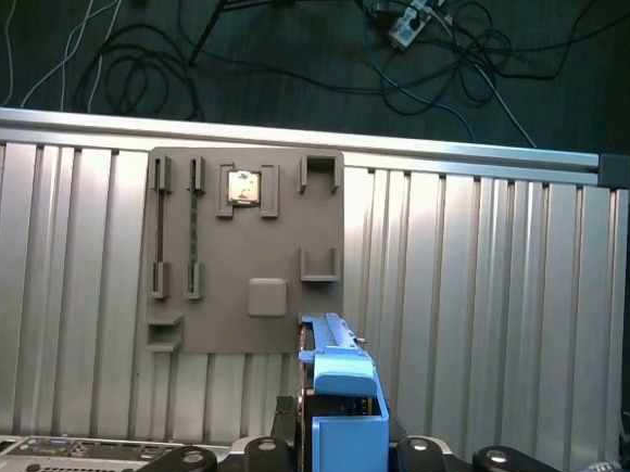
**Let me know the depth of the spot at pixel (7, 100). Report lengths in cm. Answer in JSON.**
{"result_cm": 130.5}

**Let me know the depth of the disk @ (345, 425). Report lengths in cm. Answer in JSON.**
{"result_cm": 11.0}

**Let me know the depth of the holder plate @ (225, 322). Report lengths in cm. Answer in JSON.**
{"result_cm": 45.0}

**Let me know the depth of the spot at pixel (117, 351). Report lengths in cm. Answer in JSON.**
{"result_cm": 45.0}

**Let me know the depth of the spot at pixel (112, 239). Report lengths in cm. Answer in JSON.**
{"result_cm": 45.7}

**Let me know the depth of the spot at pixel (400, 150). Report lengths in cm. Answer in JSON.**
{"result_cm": 48.1}

